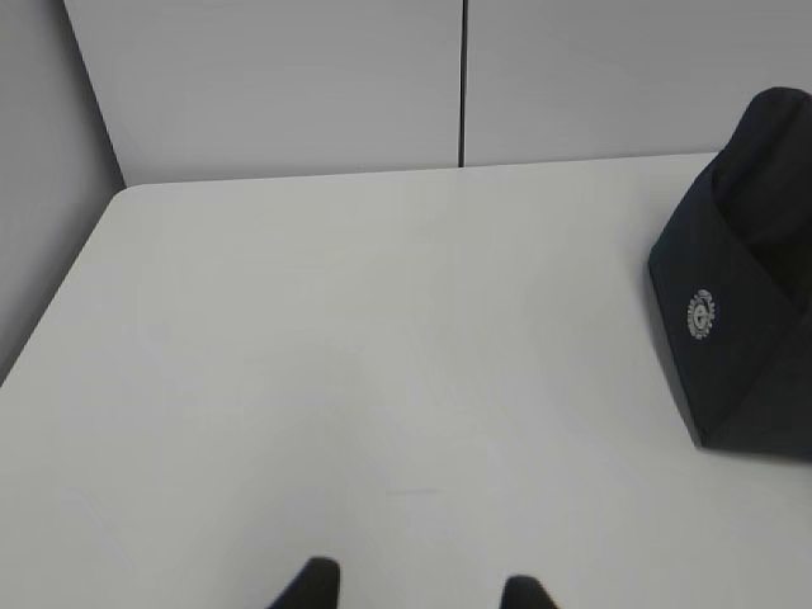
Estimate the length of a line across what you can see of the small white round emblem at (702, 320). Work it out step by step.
Real size ≈ 3.4 cm
Edges: (702, 289), (702, 339)
Size in pixels = 339 - 289 = 50 px
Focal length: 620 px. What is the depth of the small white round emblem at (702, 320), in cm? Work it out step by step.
Distance = focal length * real size / size in pixels = 620 * 3.4 / 50 = 42.2 cm
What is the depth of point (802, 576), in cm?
34.6
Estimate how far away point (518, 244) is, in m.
0.603
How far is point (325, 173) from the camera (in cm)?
71.2
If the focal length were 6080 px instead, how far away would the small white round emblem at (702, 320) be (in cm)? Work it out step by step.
Distance = focal length * real size / size in pixels = 6080 * 3.4 / 50 = 413.4 cm
